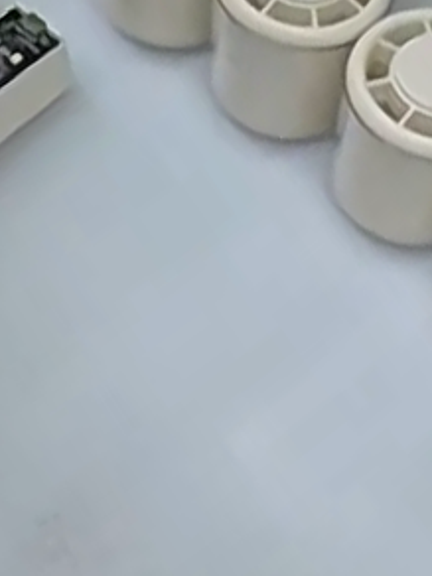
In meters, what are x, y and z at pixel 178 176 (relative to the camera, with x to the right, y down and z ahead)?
(-0.013, -0.039, 0.384)

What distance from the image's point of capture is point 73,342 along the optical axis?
1.174 feet

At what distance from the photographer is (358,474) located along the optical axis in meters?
0.333

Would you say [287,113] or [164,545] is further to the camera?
[287,113]

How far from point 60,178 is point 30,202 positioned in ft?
0.044

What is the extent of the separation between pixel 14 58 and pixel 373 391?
0.546 feet

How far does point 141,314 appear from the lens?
360 millimetres

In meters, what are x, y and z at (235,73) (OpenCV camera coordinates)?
(0.007, -0.073, 0.376)

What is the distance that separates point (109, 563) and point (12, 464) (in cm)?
4.3

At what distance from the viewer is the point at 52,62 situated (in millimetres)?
384

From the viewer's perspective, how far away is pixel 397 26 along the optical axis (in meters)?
0.337

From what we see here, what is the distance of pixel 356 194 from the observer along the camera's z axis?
353 mm

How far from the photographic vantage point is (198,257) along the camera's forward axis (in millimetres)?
366

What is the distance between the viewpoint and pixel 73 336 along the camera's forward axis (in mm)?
358

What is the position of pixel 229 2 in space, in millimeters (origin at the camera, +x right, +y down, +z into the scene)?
(4, -89, 342)

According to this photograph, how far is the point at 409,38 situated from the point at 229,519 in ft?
0.517

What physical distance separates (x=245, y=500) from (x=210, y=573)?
24 mm

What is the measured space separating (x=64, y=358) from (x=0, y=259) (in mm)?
46

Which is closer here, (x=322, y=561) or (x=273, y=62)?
(x=322, y=561)

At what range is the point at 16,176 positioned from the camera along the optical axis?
0.397 m
